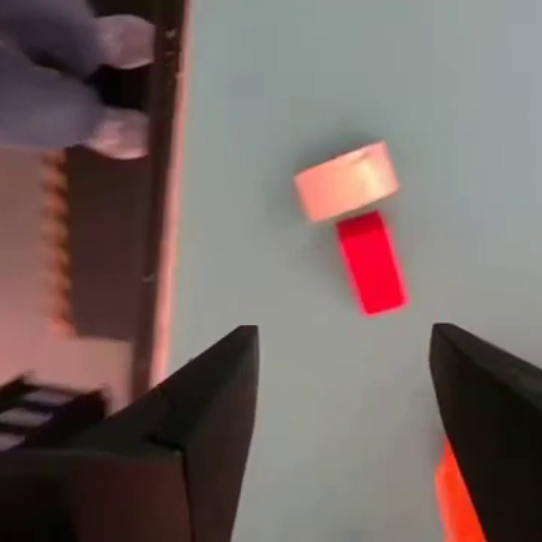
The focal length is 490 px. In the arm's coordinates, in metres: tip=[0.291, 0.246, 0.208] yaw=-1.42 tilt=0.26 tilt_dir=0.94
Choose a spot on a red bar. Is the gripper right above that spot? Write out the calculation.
Red bar: pixel (369, 261)
Where the gripper would land: (387, 243)
Error right in the picture ~ -0.011 m
Error up in the picture ~ -0.012 m
Picture right, in the arm's axes = (cos(yaw), sin(yaw)) = (cos(-1.42), sin(-1.42)) = (0.150, -0.989)
Picture up, in the arm's axes = (-sin(yaw), cos(yaw)) = (0.989, 0.150)
Move = error right * picture right + error up * picture up = -0.011 * (0.150, -0.989) + (-0.012) * (0.989, 0.150) = (-0.014, 0.009) m
New position = tip + move = (0.291, 0.246) + (-0.014, 0.009) = (0.277, 0.255) m
Length of the move = sqrt((-0.014)**2 + 0.009**2) = 0.017 m
Lined up (within 0.02 m)? 0.017 < 0.02, so yes
